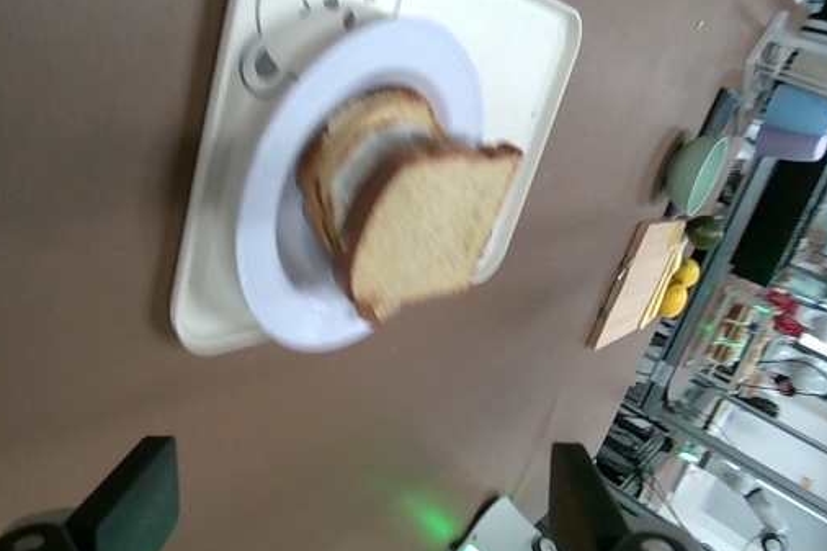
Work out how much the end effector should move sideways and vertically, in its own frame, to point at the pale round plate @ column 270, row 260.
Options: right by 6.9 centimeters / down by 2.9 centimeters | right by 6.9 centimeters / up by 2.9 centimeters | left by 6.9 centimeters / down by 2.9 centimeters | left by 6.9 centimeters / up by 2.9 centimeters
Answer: left by 6.9 centimeters / up by 2.9 centimeters
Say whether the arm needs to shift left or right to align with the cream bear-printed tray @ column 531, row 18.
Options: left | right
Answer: right
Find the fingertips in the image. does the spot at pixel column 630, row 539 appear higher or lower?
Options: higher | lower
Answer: lower
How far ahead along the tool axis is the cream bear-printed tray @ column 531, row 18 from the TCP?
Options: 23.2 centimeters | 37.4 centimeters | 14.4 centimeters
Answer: 37.4 centimeters
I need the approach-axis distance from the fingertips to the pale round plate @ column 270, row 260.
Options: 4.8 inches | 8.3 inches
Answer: 8.3 inches
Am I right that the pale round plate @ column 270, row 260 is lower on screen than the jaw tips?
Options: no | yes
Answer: no
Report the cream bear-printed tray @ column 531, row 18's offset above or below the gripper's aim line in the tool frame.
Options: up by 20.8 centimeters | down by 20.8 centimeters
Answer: up by 20.8 centimeters
